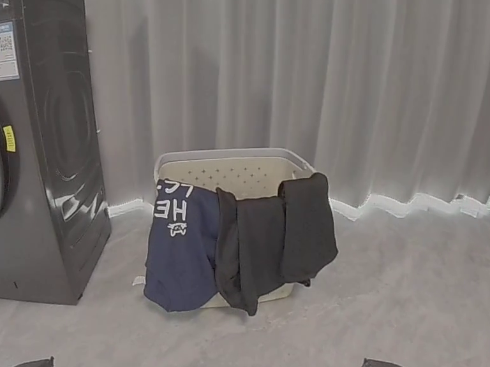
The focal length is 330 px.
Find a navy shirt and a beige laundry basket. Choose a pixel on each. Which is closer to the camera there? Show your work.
Navy shirt: at (182, 244), depth ~ 66.9 cm
Beige laundry basket: at (235, 169), depth ~ 93.8 cm
Depths: 66.9 < 93.8
Closer to the camera: navy shirt
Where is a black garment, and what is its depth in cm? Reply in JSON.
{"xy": [275, 238], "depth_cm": 71.8}
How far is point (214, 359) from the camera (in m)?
0.712
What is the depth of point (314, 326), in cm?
78.5
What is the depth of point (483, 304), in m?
0.785
